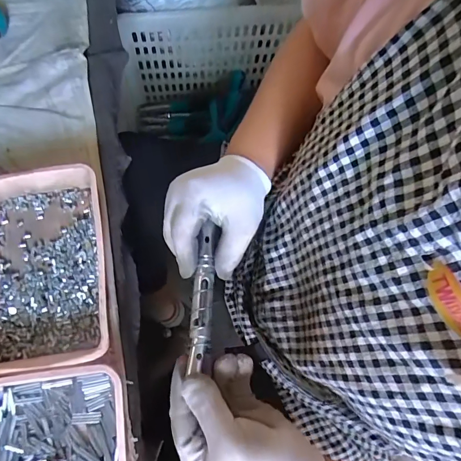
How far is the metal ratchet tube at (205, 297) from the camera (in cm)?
30.0
